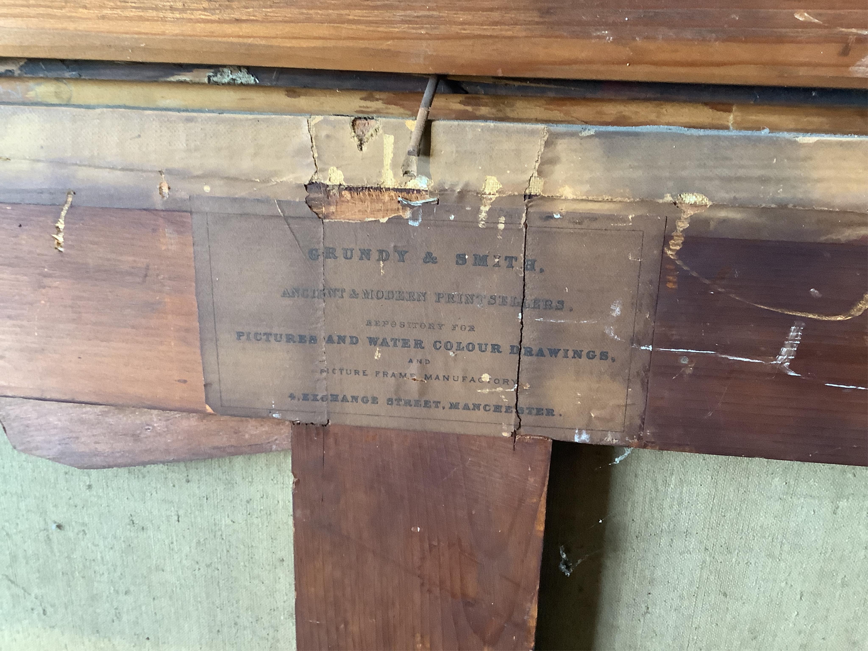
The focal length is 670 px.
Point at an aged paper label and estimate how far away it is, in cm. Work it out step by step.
Pixel: (430, 315)
Endpoints: (201, 308), (652, 322)
Size in the image = √((652 − 201)² + (322 − 308)²) = 451 px
Real size ≈ 11.5 cm
Distance from the camera = focal length × real size / size in the image = 670 × 11.5 / 451 = 17.1 cm
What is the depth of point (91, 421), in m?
0.199
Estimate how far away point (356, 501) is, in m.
0.188
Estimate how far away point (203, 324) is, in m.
0.177
